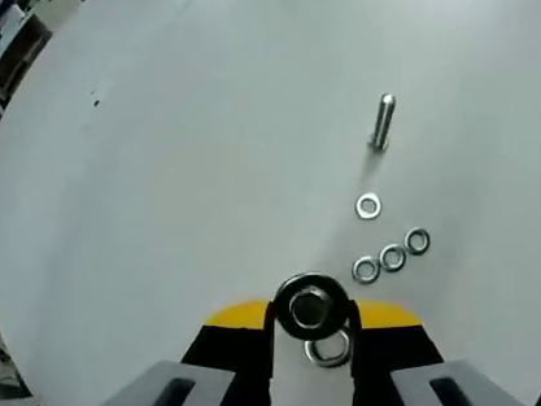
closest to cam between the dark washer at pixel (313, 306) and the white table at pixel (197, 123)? dark washer
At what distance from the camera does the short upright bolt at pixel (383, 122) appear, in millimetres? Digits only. 158
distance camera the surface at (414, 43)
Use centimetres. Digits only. 21.1
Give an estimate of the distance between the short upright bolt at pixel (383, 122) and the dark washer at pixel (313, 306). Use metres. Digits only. 0.118
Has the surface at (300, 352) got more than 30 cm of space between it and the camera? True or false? False.
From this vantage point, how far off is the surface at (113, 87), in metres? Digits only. 0.301
